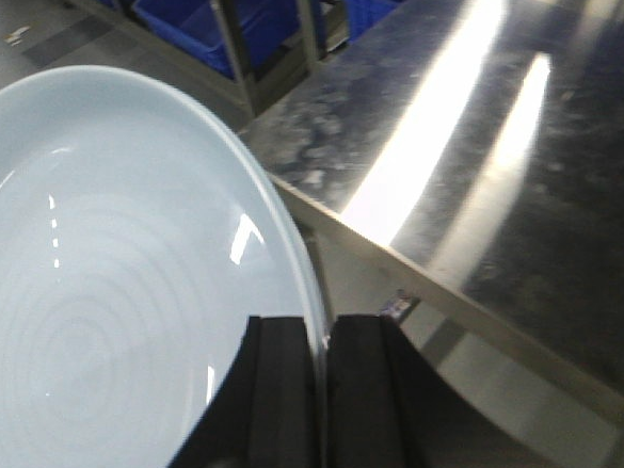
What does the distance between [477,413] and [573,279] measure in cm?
31.7

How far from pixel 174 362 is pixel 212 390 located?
0.053 feet

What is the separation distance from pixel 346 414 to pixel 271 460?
0.01 m

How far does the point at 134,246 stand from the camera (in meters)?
0.18

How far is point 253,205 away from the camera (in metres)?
0.15

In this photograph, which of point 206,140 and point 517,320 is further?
point 517,320

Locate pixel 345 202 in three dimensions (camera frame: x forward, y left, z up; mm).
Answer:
(421, -27, 26)

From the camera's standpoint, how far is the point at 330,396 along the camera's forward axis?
0.09 meters

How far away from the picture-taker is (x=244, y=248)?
15.8 centimetres

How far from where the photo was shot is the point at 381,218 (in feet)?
1.34

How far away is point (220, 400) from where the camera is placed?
86 millimetres

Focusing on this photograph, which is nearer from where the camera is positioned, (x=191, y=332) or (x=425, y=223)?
(x=191, y=332)

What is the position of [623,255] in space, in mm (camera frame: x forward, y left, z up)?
(363, -213, -14)

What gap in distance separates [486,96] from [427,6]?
7.66 inches

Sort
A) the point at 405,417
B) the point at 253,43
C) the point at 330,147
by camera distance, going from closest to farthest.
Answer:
the point at 405,417 < the point at 330,147 < the point at 253,43

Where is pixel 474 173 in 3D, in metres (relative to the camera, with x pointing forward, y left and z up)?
(0.426, -0.132, 0.050)

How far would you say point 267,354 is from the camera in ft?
0.32

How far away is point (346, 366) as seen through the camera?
0.314 ft

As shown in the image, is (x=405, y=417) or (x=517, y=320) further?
(x=517, y=320)

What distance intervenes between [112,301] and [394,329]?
0.11m

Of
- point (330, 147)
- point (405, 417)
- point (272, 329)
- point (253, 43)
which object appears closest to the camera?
point (405, 417)

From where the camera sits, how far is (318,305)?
11.7cm

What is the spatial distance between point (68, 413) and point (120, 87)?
0.342ft
